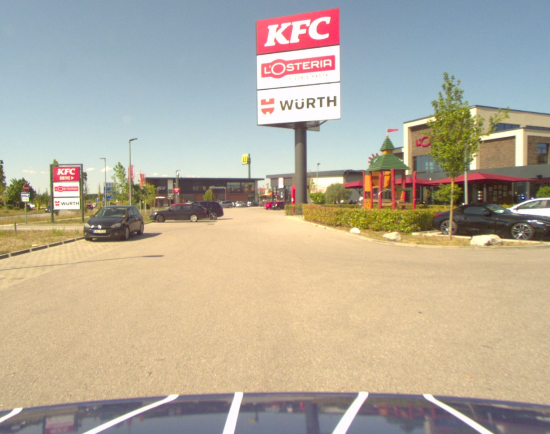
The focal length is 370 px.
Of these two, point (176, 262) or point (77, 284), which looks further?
point (176, 262)

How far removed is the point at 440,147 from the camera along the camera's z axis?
13.2 metres

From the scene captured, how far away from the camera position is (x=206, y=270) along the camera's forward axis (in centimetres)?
883

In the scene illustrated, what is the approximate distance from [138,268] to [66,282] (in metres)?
1.91

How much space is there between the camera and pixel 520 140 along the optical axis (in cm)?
3078

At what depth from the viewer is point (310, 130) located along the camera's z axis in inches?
1606

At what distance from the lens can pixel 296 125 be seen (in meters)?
37.6

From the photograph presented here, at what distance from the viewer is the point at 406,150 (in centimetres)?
4029

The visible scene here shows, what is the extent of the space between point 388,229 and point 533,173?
596 inches

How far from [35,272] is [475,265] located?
10.8 m

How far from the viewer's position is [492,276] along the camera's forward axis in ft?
27.4

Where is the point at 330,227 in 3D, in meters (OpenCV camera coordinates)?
(2.90, 0.59, 20.68)

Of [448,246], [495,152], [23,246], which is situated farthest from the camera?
[495,152]

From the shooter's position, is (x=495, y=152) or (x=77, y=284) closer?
(x=77, y=284)

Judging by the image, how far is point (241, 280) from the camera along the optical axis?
25.7ft

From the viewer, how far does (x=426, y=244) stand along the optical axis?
1343 cm

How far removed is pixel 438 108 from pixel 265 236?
8.59 metres

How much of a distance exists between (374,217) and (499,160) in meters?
20.7

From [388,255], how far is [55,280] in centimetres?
885

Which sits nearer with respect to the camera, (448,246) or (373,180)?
(448,246)

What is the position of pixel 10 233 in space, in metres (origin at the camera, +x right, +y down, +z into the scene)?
(-13.74, 0.88, 17.73)

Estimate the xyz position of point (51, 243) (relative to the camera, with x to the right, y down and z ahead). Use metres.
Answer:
(-9.47, 1.12, 14.62)

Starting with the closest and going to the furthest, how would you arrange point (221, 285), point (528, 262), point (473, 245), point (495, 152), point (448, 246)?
point (221, 285) → point (528, 262) → point (473, 245) → point (448, 246) → point (495, 152)
